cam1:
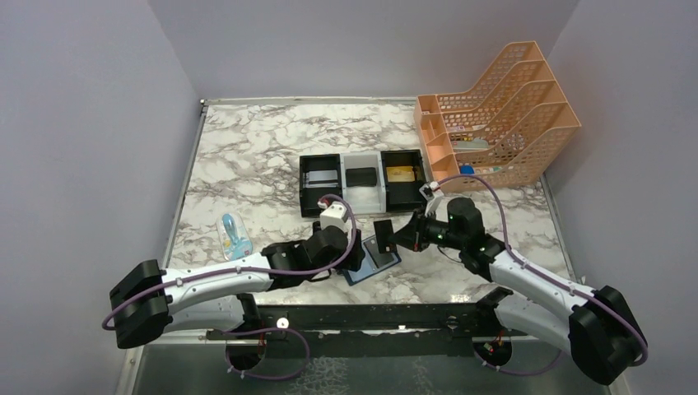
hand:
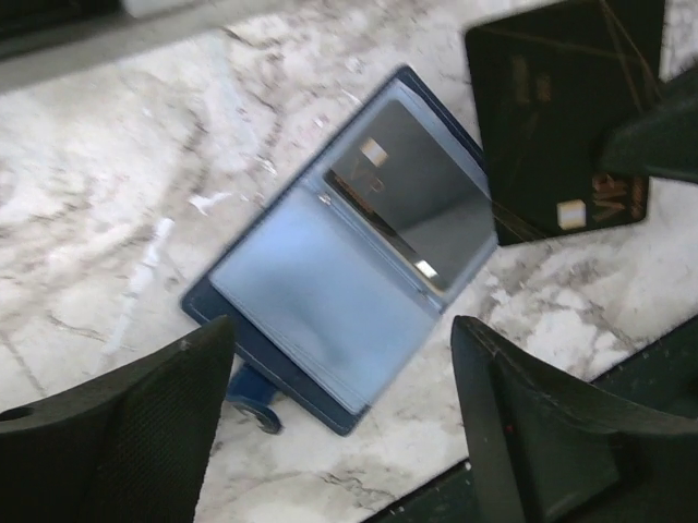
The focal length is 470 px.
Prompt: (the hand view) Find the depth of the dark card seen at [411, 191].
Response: 23.4 centimetres

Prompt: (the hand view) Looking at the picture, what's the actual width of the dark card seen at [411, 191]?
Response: 5.5 centimetres

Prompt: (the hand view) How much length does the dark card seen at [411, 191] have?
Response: 8.2 centimetres

